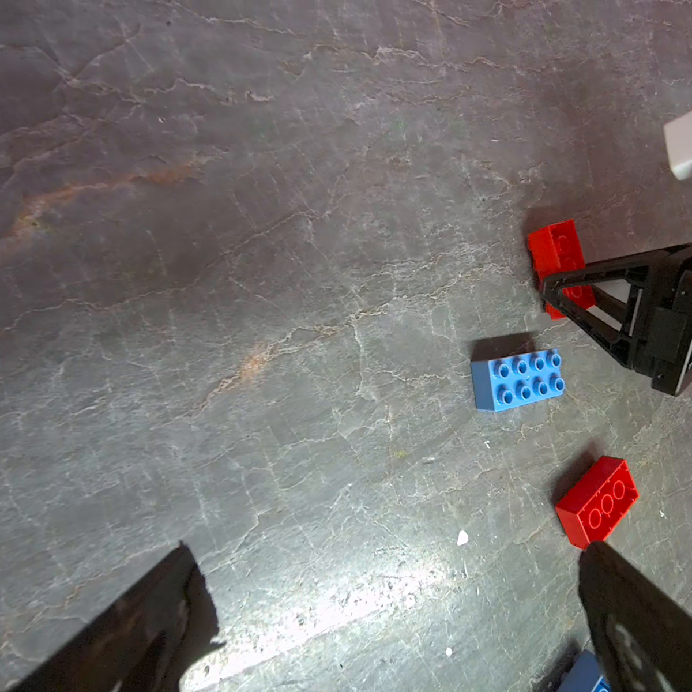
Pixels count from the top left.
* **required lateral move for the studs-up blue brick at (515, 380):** right
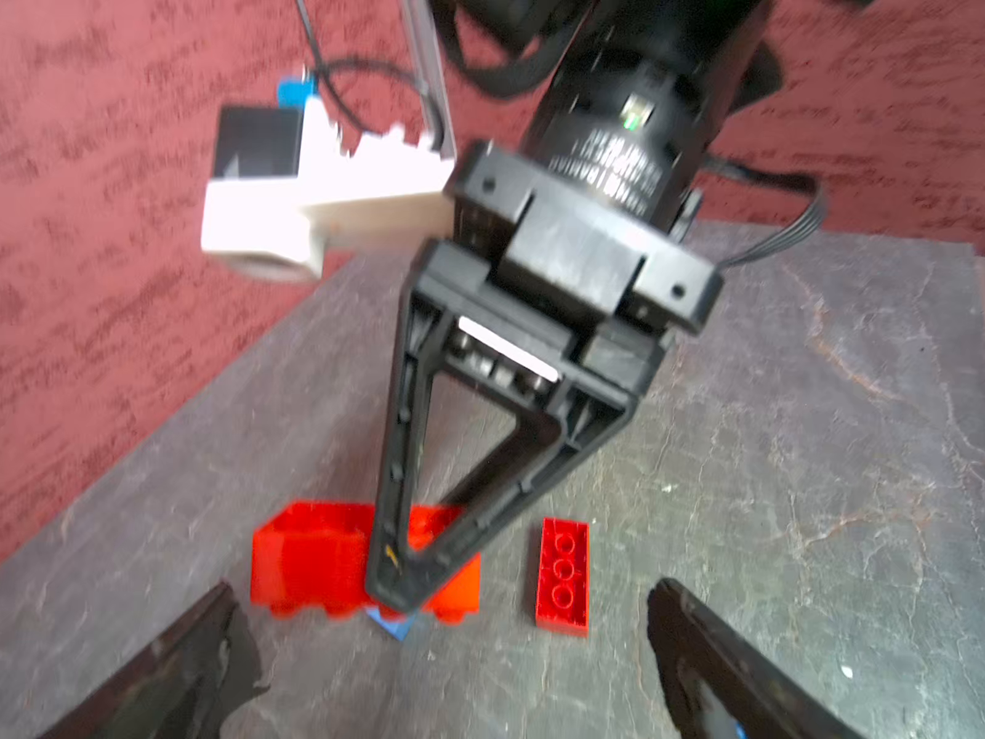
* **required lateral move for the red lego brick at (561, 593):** right
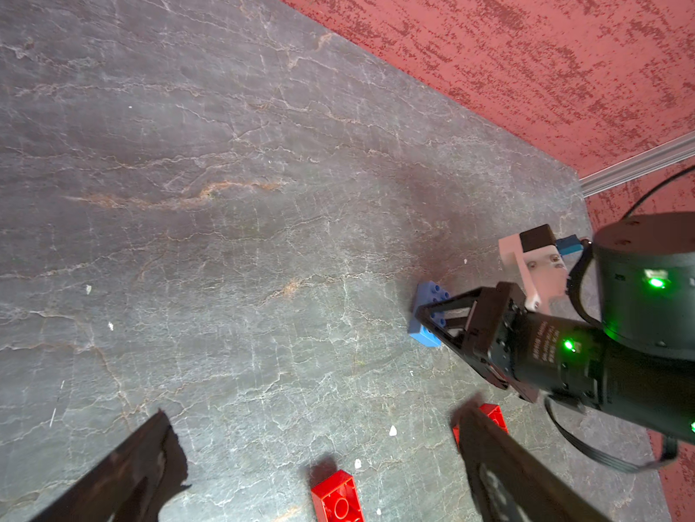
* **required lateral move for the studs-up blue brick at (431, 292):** right
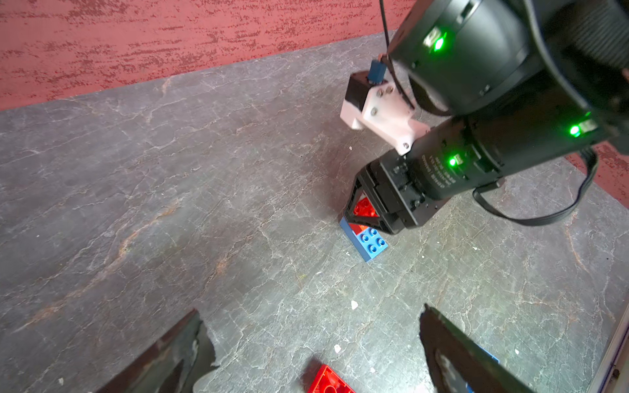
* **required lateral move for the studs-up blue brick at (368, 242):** right
